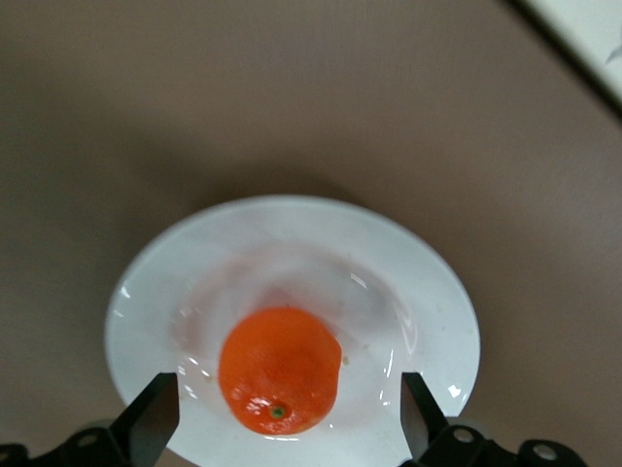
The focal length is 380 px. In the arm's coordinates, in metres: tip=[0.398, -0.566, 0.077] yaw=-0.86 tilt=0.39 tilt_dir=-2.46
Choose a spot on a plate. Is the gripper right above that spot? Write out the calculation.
Plate: at (331, 258)
Where the gripper would land: (296, 298)
Error right in the image ≈ 0.020 m
Error up in the image ≈ 0.025 m
Image right, in the arm's axes = (cos(yaw), sin(yaw)) = (cos(-0.86), sin(-0.86)) = (0.652, -0.758)
Image up, in the arm's axes = (-sin(yaw), cos(yaw)) = (0.758, 0.652)
Move = error right × image right + error up × image up = 0.020 × (0.652, -0.758) + 0.025 × (0.758, 0.652) = (0.032, 0.001) m
New position = tip + move = (0.398, -0.566) + (0.032, 0.001) = (0.430, -0.565) m
Length of the move = √(0.032² + 0.001²) = 0.032 m
Lined up (within 0.02 m)? 0.032 ≥ 0.02, so no
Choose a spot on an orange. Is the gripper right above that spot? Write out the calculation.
Orange: at (279, 365)
Where the gripper would land: (296, 298)
Error right in the image ≈ -0.008 m
Error up in the image ≈ -0.012 m
Image right, in the arm's axes = (cos(yaw), sin(yaw)) = (cos(-0.86), sin(-0.86)) = (0.652, -0.758)
Image up, in the arm's axes = (-sin(yaw), cos(yaw)) = (0.758, 0.652)
Move = error right × image right + error up × image up = -0.008 × (0.652, -0.758) + (-0.012) × (0.758, 0.652) = (-0.014, -0.002) m
New position = tip + move = (0.398, -0.566) + (-0.014, -0.002) = (0.384, -0.568) m
Length of the move = √((-0.014)² + (-0.002)²) = 0.014 m
Lined up (within 0.02 m)? 0.014 < 0.02, so yes
